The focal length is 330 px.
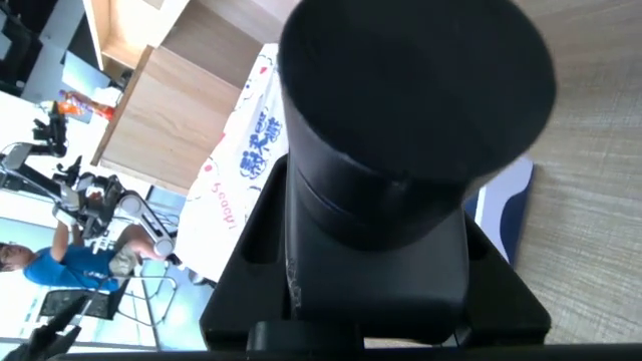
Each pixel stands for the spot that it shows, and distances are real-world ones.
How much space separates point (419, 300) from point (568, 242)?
0.683 feet

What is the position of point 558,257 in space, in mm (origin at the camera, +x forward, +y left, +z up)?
(216, -158, -52)

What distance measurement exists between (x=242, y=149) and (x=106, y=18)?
3.731ft

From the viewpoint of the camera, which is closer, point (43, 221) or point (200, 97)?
point (200, 97)

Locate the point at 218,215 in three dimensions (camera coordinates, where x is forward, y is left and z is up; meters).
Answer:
(0.504, 0.157, -0.055)

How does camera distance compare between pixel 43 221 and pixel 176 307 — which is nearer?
pixel 176 307

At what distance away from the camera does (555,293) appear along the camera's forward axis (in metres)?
0.210

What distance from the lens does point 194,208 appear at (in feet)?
1.465

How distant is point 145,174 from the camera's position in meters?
0.826

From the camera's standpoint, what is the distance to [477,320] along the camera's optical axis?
0.071 metres

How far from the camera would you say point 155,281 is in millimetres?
3078

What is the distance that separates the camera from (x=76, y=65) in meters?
1.912

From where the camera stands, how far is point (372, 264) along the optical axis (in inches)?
2.63

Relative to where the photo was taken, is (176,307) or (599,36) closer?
(599,36)

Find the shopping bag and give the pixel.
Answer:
(246, 150)

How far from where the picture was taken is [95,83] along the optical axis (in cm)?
195.7

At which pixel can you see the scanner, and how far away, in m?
(507, 201), 0.224 m

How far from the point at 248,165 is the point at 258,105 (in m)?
0.093

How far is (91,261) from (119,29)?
1.801 m
